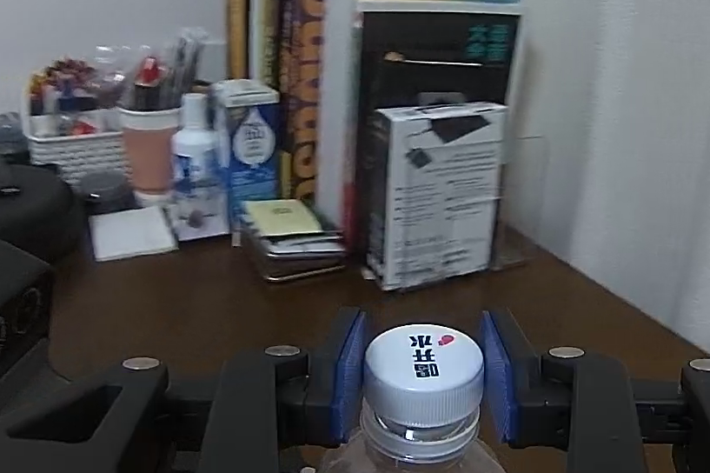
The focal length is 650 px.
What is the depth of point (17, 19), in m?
0.687
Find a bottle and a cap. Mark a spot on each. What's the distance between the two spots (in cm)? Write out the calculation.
Bottle: at (414, 447), depth ≈ 13.2 cm
Cap: at (424, 372), depth ≈ 13.1 cm
Difference across the image ≈ 1.8 cm
Depth difference = 13.2 − 13.1 = 0.1 cm
Straight-line distance = √(difference across the image² + depth difference²) = √(1.8² + 0.1²) = 1.8 cm
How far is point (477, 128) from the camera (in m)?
0.514
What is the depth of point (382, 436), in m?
0.133
